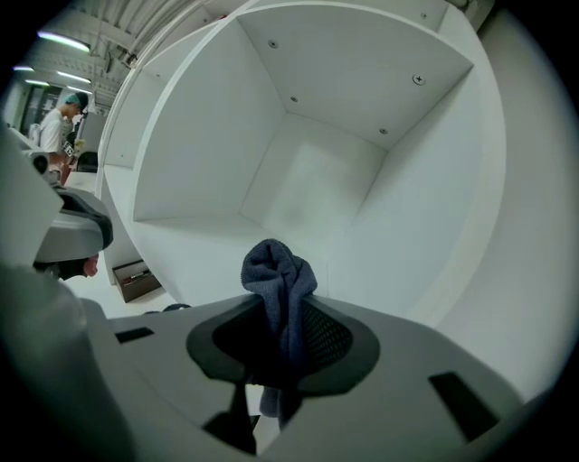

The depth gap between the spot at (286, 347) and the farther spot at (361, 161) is 16 centimetres.
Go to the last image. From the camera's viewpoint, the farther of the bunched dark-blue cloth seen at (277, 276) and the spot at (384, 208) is the spot at (384, 208).
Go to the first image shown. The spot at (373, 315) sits 6 centimetres from the camera.
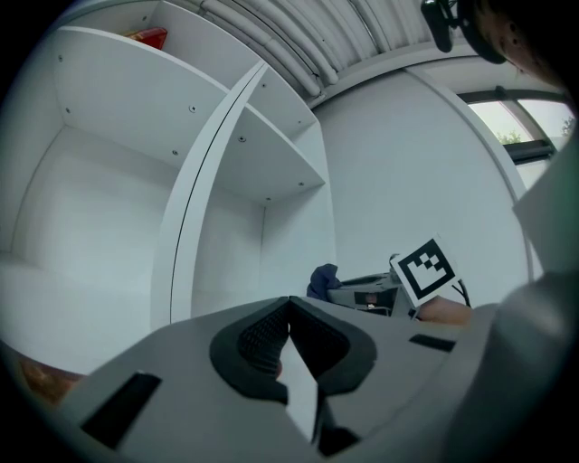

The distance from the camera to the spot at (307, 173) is 31 centimetres.
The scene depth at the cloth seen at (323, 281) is 22 centimetres.
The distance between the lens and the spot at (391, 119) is 58 centimetres.
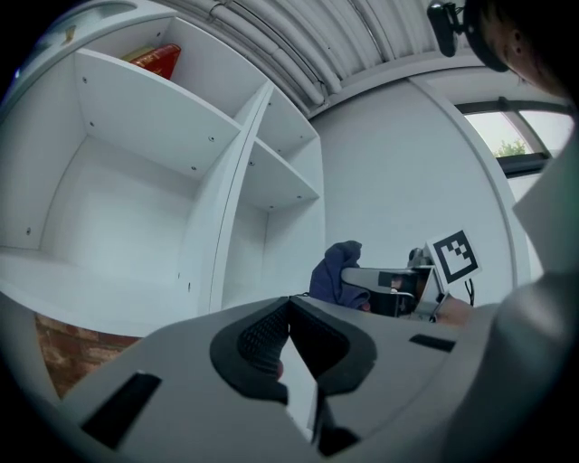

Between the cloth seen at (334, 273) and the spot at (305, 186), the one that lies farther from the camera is the spot at (305, 186).
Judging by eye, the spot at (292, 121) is 45 centimetres from the camera.
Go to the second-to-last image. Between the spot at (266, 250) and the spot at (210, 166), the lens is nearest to the spot at (210, 166).
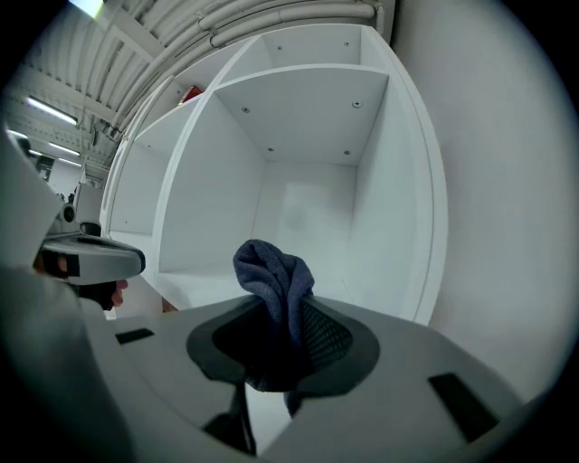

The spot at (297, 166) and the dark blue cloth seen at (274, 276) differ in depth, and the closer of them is the dark blue cloth seen at (274, 276).
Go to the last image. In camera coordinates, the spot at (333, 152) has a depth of 28 centimetres.
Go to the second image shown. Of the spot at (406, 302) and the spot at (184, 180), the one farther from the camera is the spot at (406, 302).
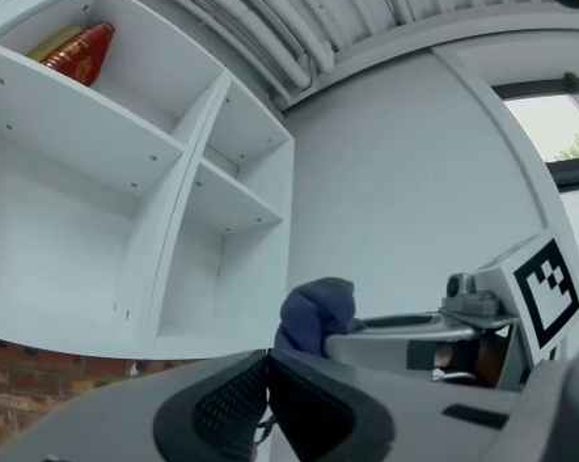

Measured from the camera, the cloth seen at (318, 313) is 13 centimetres away.
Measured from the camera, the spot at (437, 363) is 9 centimetres away.
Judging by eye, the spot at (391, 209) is 74 centimetres from the camera.
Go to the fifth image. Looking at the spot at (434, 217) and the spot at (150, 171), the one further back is the spot at (434, 217).
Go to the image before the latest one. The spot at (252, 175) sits 32 centimetres from the camera.
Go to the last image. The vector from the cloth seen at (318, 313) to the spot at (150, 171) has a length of 40 centimetres.
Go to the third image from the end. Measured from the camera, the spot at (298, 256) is 42 centimetres away.
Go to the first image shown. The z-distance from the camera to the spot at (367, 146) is 24 centimetres.
